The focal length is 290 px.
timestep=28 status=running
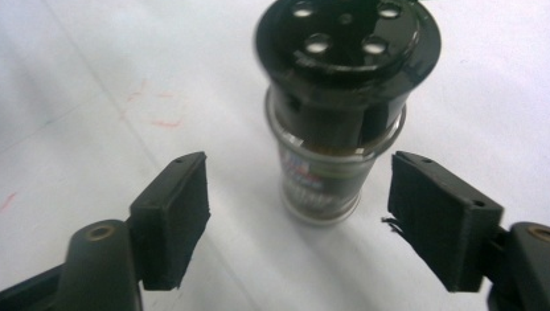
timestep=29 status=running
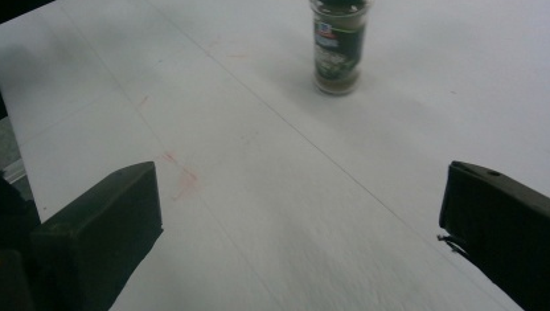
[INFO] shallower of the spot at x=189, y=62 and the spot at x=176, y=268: spot at x=176, y=268
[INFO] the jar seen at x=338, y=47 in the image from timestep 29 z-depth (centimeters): 20.6
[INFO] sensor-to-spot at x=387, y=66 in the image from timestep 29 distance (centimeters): 26.0
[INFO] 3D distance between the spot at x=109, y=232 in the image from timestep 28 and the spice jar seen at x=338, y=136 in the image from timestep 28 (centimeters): 5.8
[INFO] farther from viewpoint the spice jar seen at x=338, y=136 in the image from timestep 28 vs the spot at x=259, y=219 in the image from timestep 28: spot at x=259, y=219 in the image from timestep 28
